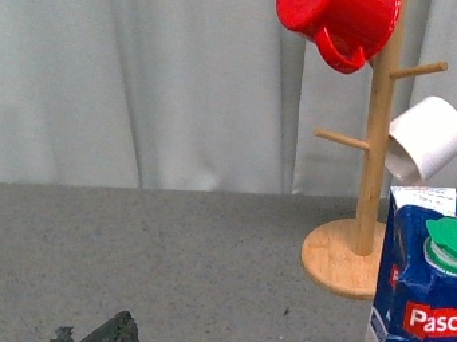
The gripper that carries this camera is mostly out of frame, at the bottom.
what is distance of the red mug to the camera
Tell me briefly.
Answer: Approximately 37.9 cm.
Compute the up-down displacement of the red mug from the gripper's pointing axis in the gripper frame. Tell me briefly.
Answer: It's 2.1 cm up.
